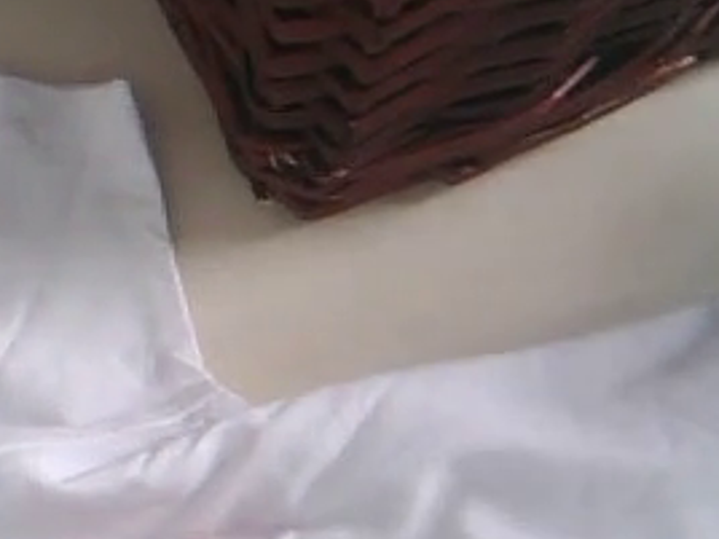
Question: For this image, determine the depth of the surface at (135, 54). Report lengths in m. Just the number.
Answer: 0.377

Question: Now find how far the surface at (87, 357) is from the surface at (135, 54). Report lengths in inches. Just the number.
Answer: 3.8

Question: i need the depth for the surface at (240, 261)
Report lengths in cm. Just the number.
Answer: 34.8

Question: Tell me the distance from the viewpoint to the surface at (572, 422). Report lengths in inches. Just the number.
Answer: 13.0

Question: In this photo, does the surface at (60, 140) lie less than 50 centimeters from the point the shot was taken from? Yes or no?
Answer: yes

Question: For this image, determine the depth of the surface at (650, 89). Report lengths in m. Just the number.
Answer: 0.374

